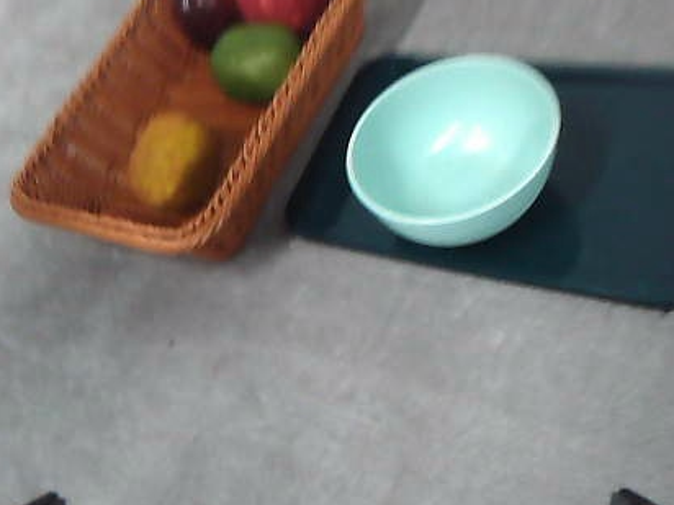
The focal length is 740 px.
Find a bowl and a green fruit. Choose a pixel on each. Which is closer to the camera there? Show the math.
Bowl: pixel (457, 147), depth ~ 46.0 cm
Green fruit: pixel (254, 59), depth ~ 50.8 cm
Comparison: 46.0 < 50.8
Answer: bowl
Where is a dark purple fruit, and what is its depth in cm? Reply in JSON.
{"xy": [202, 4], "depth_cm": 55.0}
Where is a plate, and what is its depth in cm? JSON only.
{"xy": [653, 193], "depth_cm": 41.4}
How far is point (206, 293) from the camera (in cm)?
50.0
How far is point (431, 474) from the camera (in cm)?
38.7
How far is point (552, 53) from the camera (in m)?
0.492
